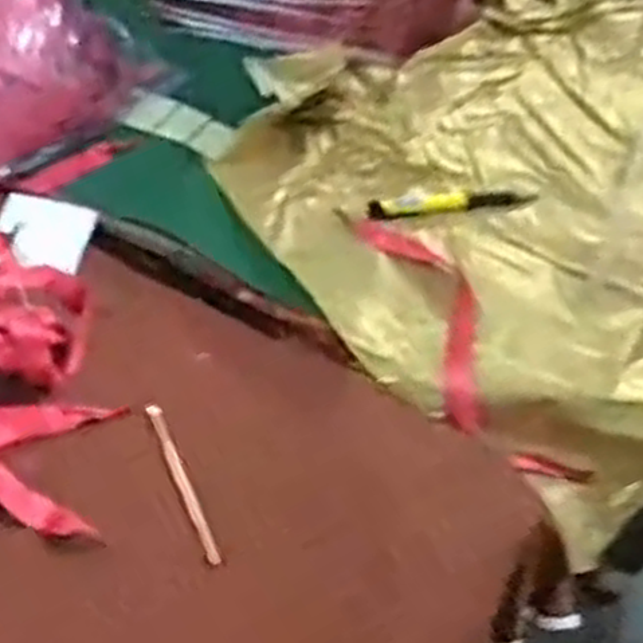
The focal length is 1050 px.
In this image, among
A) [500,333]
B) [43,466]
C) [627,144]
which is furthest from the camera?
[627,144]

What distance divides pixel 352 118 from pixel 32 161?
9.59 inches

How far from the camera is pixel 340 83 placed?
0.831m

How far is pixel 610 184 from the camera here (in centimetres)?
79.9

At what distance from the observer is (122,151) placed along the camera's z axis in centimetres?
80.2

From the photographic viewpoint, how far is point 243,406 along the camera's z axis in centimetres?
65.8

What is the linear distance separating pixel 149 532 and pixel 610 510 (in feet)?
1.119

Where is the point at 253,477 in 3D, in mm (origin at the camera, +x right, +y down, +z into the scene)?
(-42, 95, 630)

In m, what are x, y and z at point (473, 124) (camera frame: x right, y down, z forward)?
(0.116, -0.152, 0.844)

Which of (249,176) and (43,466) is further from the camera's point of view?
(249,176)

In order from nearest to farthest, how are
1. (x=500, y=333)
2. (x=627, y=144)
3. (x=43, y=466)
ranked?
(x=43, y=466) < (x=500, y=333) < (x=627, y=144)

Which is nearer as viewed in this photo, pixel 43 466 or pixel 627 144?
pixel 43 466

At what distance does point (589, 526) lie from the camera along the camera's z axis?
0.730 metres

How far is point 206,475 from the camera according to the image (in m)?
0.629

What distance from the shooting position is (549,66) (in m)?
0.894

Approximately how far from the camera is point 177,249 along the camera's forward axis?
29.40 inches

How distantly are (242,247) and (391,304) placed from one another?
0.392 feet

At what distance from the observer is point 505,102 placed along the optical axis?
0.859 metres

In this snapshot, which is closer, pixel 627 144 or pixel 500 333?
pixel 500 333

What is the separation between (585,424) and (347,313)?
181 mm

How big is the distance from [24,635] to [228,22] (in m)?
0.550

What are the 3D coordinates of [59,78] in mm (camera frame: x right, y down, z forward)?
(-195, -180, 780)

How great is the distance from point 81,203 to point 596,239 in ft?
1.252
